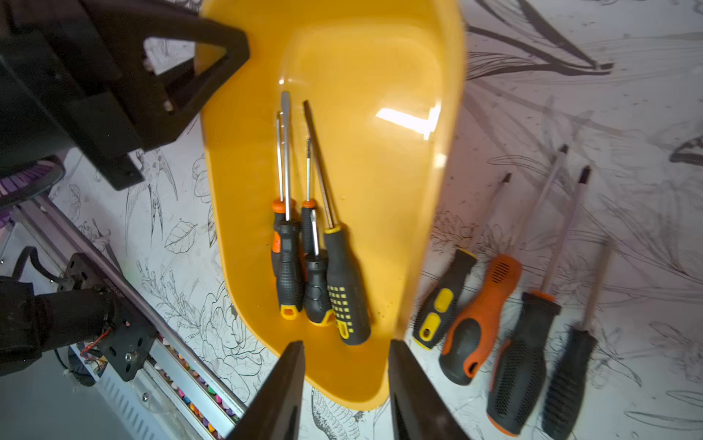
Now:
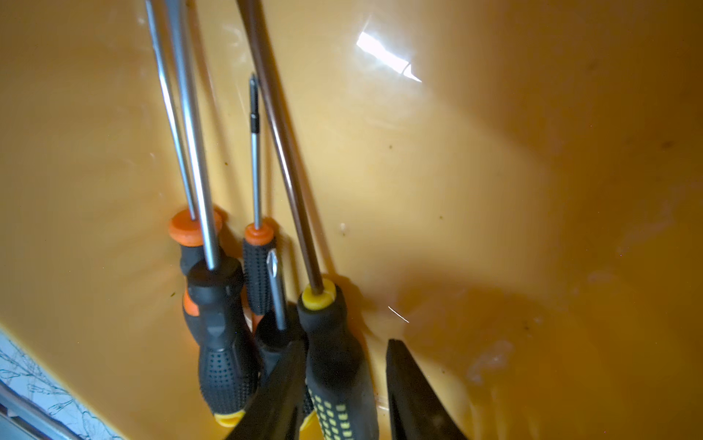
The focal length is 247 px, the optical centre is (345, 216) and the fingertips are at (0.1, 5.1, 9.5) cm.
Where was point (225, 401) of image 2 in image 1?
[288, 296]
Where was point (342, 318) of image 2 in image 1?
[345, 240]
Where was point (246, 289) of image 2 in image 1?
[301, 234]
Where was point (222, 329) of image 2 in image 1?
[289, 250]
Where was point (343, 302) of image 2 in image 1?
[345, 233]
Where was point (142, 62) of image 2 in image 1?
[271, 138]
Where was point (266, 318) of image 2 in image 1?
[309, 253]
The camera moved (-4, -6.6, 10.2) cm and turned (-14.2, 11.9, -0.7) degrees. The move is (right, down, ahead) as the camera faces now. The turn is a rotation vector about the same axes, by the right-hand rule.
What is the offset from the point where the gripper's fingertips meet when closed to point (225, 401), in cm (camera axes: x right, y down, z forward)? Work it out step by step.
Same point in image 1: (288, 296)
Lens distortion: small
Corrected for the turn = (288, 296) rotated by (14.2, -11.9, 0.7) degrees = (234, 234)
Disparity in y = 234 - 401 = -167 px
Pixels from centre = 234 - 216 = 18 px
Depth = (focal length × move down - pixels from centre × move ahead) / disparity = (247 × (-6.6) - 18 × 10.2) / (-167) = (-1630.2 - 183.6) / (-167) = -1813.8 / (-167) = 10.9 cm
Right of the camera ≈ -5.2 cm
Down from the camera ≈ 7.7 cm
Offset = (right, down, depth) - fingertips = (-5.2, 7.7, 10.9) - (0.1, 5.1, 9.5) = (-5.3, 2.6, 1.4) cm
Between the fingers? no
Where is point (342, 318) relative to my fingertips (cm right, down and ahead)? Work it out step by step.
Same point in image 1: (345, 240)
Lens distortion: small
Corrected for the turn = (345, 240) rotated by (14.2, -11.9, 0.7) degrees = (293, 178)
Disparity in y = 178 - 318 = -140 px
Pixels from centre = 178 - 216 = -38 px
Depth = (focal length × move down - pixels from centre × move ahead) / disparity = (247 × (-6.6) - (-38) × 10.2) / (-140) = (-1630.2 - (-387.6)) / (-140) = -1242.6 / (-140) = 8.9 cm
Right of the camera ≈ -0.1 cm
Down from the camera ≈ 3.4 cm
Offset = (right, down, depth) - fingertips = (-0.1, 3.4, 8.9) - (0.1, 5.1, 9.5) = (-0.2, -1.7, -0.6) cm
Between the fingers? maybe
